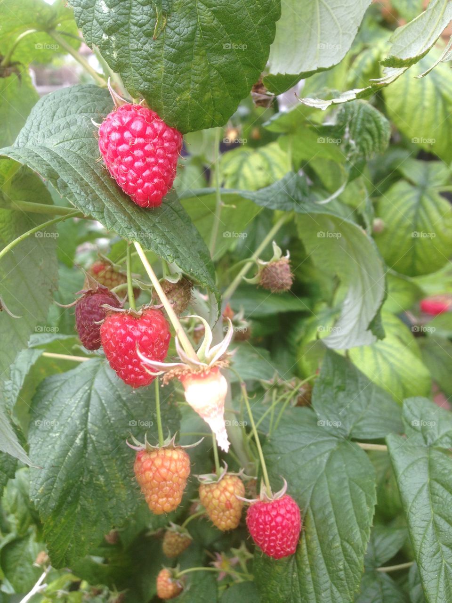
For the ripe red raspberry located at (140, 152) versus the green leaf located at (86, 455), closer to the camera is the ripe red raspberry.
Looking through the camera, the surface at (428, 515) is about 22.5 cm away.
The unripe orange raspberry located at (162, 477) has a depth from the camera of 20.6 cm.
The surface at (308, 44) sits 23.1 cm from the camera.
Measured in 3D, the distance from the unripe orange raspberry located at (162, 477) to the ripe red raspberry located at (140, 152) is 8.3 cm.
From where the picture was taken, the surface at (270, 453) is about 24.5 cm away.
